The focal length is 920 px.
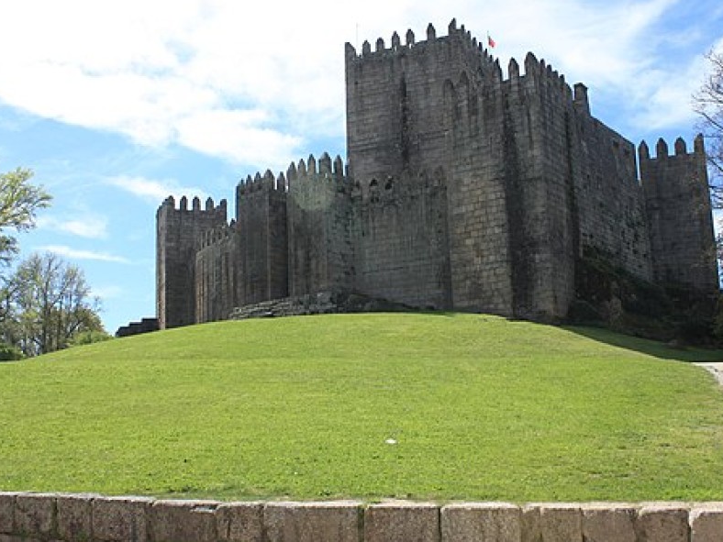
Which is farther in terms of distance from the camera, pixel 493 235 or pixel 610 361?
pixel 493 235

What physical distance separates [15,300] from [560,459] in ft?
122

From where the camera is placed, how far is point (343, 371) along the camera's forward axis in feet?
58.2

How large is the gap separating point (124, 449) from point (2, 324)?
3262cm

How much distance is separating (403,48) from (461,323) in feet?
72.5

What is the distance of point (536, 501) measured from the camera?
298 inches

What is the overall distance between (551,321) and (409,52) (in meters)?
19.2

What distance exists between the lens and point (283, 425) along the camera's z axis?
1231cm

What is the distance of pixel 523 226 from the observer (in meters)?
31.5

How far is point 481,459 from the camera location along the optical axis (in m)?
9.61

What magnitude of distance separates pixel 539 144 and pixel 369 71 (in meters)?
15.4

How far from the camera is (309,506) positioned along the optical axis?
7458 mm

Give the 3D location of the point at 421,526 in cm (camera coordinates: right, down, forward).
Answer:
(47, 198, 711)

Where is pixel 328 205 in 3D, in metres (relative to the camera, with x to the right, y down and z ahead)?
(-1.30, -2.62, 36.90)

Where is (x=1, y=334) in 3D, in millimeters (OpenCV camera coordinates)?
(-16200, 2848, 41595)

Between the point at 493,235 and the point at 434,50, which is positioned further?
the point at 434,50

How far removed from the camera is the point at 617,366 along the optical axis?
18.1 metres

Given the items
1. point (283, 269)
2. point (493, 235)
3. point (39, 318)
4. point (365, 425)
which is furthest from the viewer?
point (39, 318)

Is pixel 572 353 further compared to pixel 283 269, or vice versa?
pixel 283 269

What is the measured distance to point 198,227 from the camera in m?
54.0

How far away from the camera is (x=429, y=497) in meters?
7.93

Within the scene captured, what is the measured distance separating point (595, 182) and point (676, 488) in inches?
1158

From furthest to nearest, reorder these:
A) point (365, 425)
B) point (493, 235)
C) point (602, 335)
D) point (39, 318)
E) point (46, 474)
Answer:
point (39, 318) > point (493, 235) > point (602, 335) > point (365, 425) > point (46, 474)
